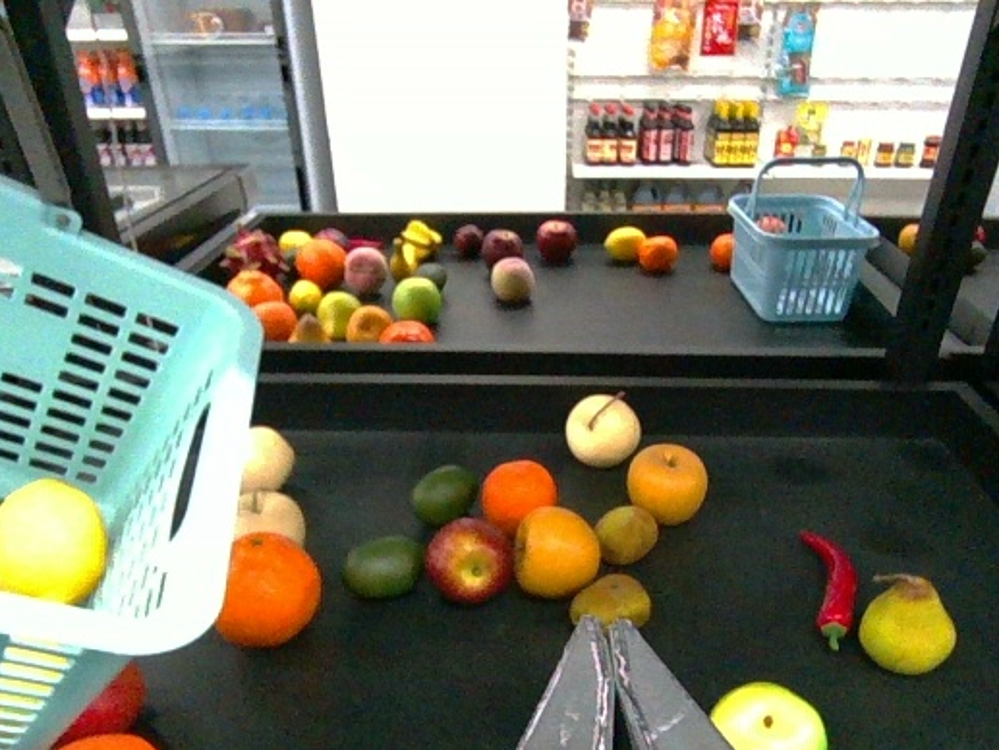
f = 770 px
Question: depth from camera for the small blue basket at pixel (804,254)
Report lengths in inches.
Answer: Approximately 50.7 in

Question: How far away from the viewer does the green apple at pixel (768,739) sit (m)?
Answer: Approximately 0.524 m

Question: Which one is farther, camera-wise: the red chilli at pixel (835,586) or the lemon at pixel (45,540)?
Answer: The red chilli

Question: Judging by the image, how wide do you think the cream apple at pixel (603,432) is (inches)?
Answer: Approximately 3.5 in

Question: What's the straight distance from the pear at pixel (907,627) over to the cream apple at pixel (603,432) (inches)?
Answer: Approximately 15.7 in

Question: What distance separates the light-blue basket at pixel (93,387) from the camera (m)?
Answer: Approximately 0.532 m

